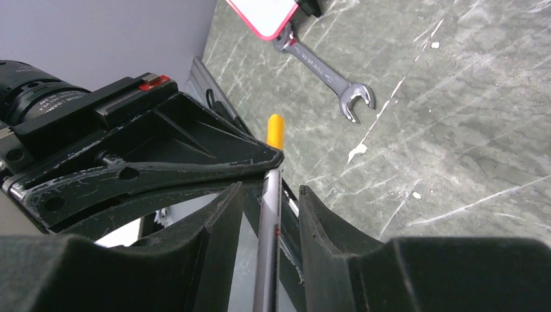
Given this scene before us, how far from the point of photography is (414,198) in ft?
0.908

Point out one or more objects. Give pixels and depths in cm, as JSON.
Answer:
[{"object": "silver open-ended steel wrench", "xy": [325, 71], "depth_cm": 36.1}]

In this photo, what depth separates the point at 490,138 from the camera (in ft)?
0.742

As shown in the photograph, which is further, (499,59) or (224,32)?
(224,32)

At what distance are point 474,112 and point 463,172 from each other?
5.2 centimetres

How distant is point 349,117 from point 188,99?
0.208m

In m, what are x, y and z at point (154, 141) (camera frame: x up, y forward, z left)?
(0.008, 0.170, 0.076)

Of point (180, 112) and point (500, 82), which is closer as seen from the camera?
point (180, 112)

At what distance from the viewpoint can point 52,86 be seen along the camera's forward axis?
174mm

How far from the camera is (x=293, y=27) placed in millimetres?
419

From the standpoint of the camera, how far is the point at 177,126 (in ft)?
0.549

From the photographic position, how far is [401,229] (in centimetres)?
28.8

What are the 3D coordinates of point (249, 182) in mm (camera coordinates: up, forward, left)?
(-17, 166, 18)

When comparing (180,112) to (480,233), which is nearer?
(180,112)

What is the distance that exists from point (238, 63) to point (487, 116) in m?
0.437

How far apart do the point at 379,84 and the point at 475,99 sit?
3.77 inches

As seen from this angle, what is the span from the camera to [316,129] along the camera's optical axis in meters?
0.384

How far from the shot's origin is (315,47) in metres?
0.384
